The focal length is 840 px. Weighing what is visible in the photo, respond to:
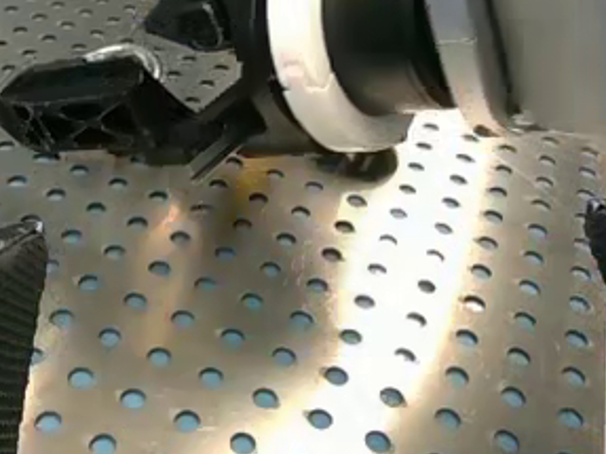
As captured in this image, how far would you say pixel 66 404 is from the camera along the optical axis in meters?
0.207

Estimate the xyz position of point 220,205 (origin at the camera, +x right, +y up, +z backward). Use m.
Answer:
(-0.027, 0.007, -0.271)

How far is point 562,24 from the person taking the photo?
0.165 meters

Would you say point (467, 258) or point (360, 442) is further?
point (467, 258)

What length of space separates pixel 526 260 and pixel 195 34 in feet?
0.420

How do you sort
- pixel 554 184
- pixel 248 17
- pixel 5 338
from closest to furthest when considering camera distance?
pixel 5 338, pixel 248 17, pixel 554 184

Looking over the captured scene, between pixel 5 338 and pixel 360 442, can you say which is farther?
pixel 360 442

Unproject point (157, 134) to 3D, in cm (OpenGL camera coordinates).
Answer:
(-4.1, 2.6, -23.4)

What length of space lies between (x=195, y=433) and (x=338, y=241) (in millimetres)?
83

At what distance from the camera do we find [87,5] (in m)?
0.360

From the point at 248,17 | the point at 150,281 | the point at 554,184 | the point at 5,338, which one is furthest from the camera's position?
the point at 554,184

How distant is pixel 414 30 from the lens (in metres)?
0.180

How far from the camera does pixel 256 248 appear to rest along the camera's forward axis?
0.848ft

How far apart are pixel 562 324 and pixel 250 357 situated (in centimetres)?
9.3

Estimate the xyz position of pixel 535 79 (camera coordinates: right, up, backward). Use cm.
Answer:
(4.8, 3.1, -17.7)

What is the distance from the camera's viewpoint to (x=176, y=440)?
206 millimetres

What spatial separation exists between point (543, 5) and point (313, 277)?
11.5cm

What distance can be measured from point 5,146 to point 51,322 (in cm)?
8.4

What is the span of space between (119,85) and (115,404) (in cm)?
8.3

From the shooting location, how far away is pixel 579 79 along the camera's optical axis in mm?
171

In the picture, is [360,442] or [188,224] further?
[188,224]

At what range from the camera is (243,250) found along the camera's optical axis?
0.846 feet

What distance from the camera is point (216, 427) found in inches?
8.27
